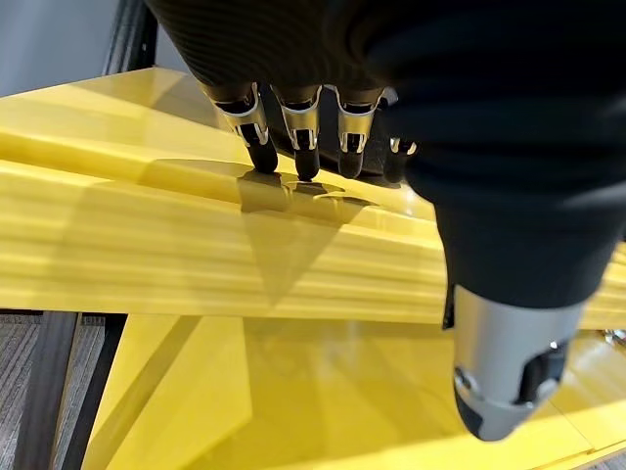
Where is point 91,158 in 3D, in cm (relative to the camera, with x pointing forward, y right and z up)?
(9.8, -7.2, 3.0)

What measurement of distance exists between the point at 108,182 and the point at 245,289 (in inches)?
2.26

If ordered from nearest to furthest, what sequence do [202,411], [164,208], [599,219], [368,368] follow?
[599,219] < [164,208] < [202,411] < [368,368]

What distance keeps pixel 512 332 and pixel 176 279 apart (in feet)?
0.338

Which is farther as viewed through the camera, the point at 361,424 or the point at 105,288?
the point at 361,424

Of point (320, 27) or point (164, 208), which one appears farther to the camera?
point (164, 208)

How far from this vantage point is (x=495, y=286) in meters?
0.062

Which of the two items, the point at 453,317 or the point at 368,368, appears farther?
the point at 368,368

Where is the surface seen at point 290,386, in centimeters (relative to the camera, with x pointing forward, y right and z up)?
(38.5, -3.7, -16.7)

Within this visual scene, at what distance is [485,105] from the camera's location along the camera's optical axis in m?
0.046

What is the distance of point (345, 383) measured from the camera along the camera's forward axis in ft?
1.363

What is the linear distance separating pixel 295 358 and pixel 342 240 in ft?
1.095

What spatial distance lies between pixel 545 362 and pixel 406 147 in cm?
9.3

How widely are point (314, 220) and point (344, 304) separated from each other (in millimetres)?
41

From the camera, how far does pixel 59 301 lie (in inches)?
4.15

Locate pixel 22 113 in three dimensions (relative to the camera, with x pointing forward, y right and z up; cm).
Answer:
(12.0, -11.6, 5.4)

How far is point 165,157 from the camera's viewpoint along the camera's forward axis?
0.106 meters

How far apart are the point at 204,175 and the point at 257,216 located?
0.024 m

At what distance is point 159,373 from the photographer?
355mm

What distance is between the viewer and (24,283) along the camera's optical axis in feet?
0.318

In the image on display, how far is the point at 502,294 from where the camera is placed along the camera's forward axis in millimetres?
62

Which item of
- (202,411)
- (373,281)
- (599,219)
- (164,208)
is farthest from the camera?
(202,411)

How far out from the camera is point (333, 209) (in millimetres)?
125
